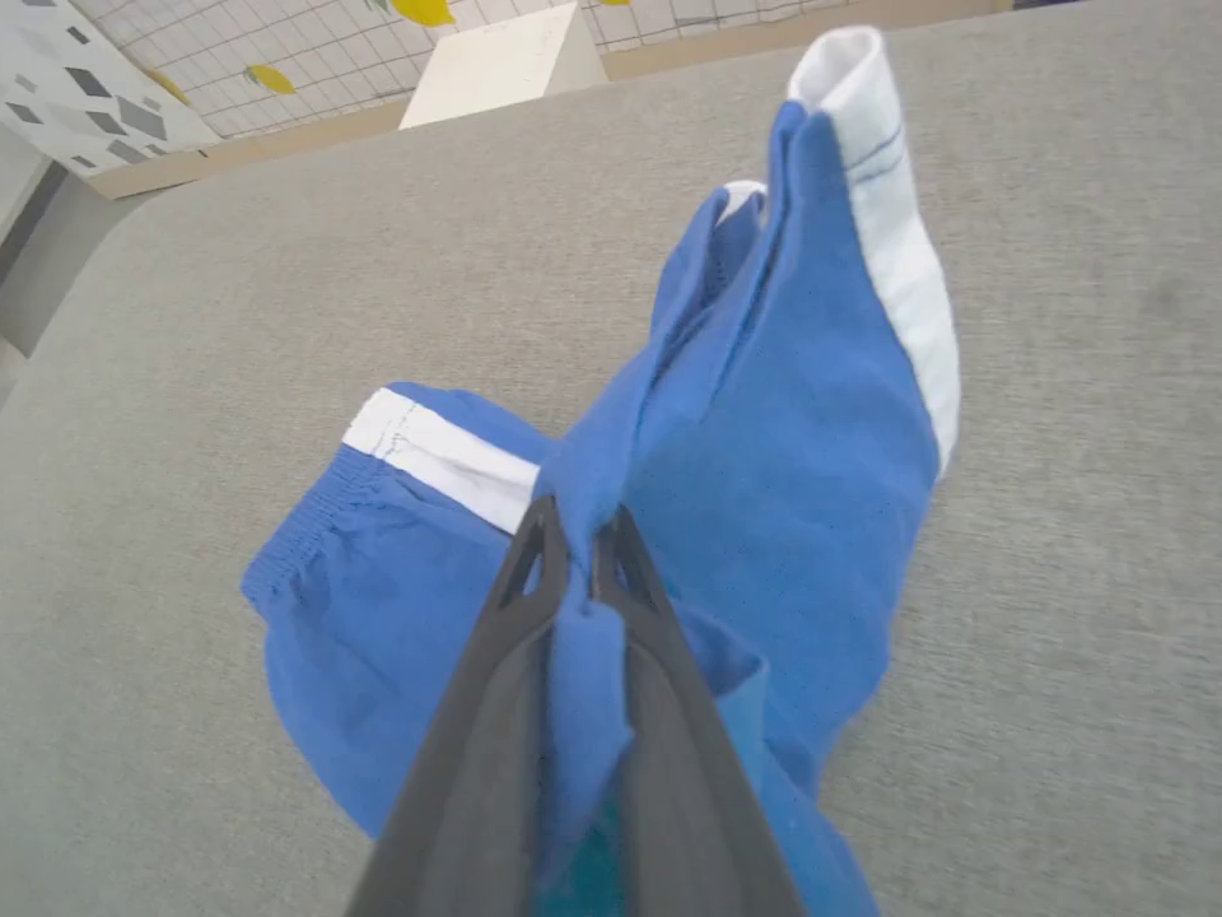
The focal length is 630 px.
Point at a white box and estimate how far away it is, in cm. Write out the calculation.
Location: (511, 61)
Endpoints: (419, 82), (592, 41)
Apparent size = sqrt((592 - 419)^2 + (82 - 41)^2) = 178 px
Real size: about 24.0 cm
Distance = focal length * real size / apparent size = 630 * 24.0 / 178 = 84.9 cm
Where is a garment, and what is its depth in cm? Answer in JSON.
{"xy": [765, 434], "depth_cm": 12.6}
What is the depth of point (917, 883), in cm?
15.7
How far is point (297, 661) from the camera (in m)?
0.194
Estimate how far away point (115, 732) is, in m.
0.303
